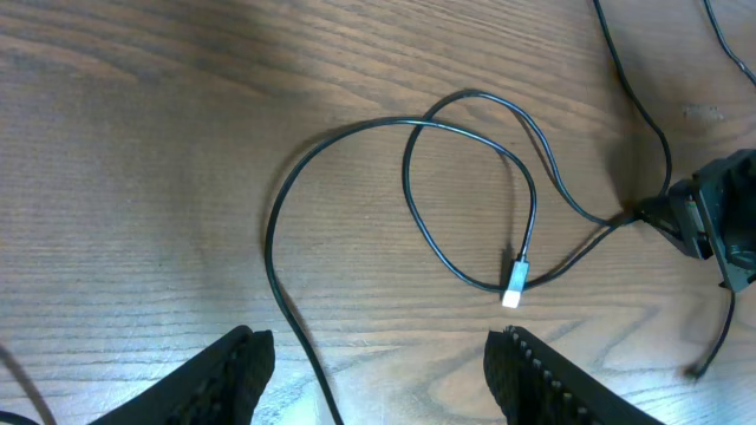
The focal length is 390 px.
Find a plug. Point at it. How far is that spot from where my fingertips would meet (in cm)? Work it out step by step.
Where the fingertips would meet: at (377, 348), depth: about 9.5 cm
Plug: at (510, 301), depth: about 32.6 cm
Forward = object depth - fingertip depth = 32.6 - 9.5 = 23.1 cm
Right of the fingertips: about 11.1 cm
Down from the fingertips: about 4.2 cm
Straight-line distance = sqrt(forward^2 + right^2 + down^2) = sqrt(23.1^2 + 11.1^2 + 4.2^2) = 26.0 cm
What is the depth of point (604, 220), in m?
0.382
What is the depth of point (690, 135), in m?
0.457
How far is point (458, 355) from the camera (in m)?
0.305
